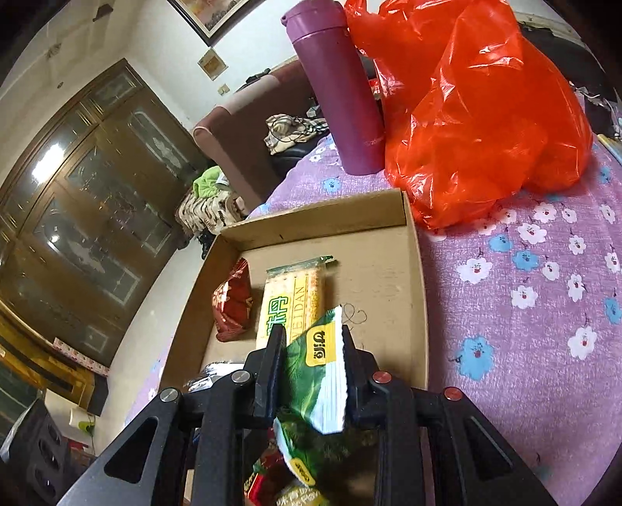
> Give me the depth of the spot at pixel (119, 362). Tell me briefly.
Maybe 79.1 inches.
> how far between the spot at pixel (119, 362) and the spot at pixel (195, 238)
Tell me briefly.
70.9 inches or so.
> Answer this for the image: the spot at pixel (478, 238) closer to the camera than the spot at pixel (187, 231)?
yes
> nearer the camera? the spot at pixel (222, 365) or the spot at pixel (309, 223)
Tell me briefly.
Looks like the spot at pixel (222, 365).
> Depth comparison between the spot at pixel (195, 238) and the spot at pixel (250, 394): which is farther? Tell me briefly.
Farther: the spot at pixel (195, 238)
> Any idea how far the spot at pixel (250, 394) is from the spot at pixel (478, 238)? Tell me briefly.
About 7.4 inches, straight-line.
